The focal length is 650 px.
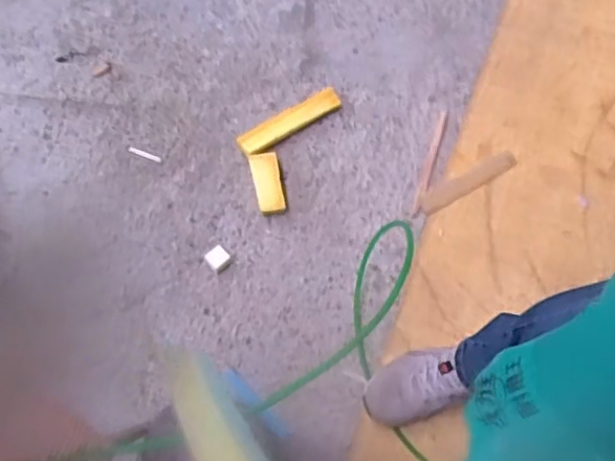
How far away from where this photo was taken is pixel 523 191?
1.215 m

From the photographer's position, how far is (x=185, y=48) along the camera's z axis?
4.048ft

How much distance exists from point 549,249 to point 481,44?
1.410 ft

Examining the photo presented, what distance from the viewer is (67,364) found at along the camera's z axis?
1029 millimetres

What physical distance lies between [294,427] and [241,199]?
402 mm

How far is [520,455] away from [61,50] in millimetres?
1137

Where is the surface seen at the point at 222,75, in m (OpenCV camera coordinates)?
(-0.161, -0.294, 1.235)

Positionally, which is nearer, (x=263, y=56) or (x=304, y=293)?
(x=304, y=293)

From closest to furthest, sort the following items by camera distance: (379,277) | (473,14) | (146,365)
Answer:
1. (146,365)
2. (379,277)
3. (473,14)

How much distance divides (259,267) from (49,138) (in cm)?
43.9

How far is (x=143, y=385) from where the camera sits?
103.9 centimetres

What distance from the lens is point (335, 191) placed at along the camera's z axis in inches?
46.49

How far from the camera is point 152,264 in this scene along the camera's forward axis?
111.4cm

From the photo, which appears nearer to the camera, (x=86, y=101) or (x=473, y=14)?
(x=86, y=101)

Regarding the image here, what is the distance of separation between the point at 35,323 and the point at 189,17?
0.631 m

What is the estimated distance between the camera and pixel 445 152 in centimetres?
123.5

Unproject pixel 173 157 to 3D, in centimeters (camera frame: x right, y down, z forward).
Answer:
(-24.2, -13.2, 117.4)

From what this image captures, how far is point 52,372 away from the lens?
40.28 inches

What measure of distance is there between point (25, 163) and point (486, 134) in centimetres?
83.7

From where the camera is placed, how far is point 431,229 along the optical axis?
46.31 inches

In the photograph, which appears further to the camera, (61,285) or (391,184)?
(391,184)

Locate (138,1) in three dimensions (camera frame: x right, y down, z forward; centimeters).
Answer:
(-32.8, -44.5, 126.4)

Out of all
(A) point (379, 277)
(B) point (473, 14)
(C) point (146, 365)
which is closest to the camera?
(C) point (146, 365)
